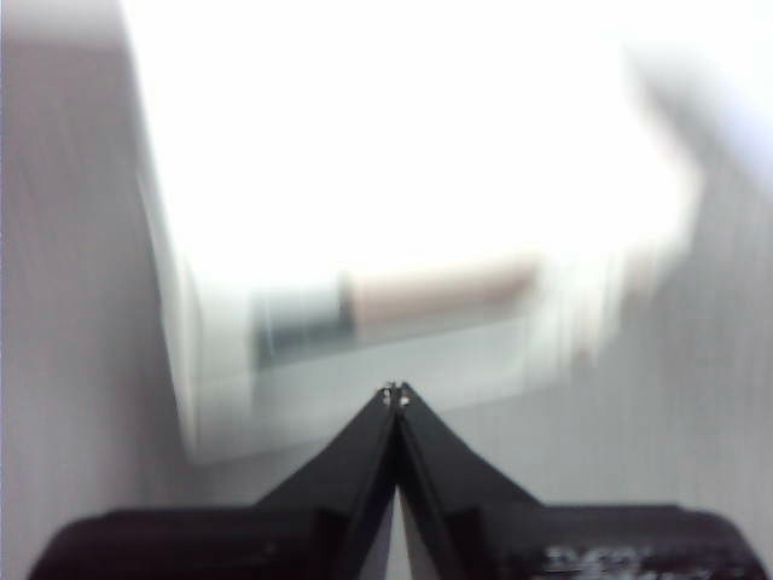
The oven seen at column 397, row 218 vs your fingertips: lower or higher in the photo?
higher
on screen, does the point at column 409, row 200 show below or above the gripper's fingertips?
above
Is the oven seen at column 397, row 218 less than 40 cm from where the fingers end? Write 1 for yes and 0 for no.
1
